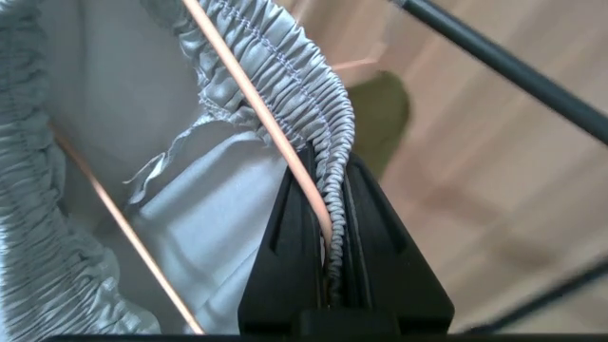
| the point at column 400, row 172 distance from viewpoint | 663mm. |
| the point at column 522, row 272 distance from viewpoint | 668mm. |
| the point at column 481, row 245 distance from viewpoint | 675mm. |
| the point at column 464, row 41 distance from viewpoint | 300mm. |
| the point at column 560, row 24 distance from viewpoint | 450mm. |
| the point at column 435, row 106 distance from viewpoint | 574mm. |
| camera-to-point at column 517, row 275 distance | 678mm. |
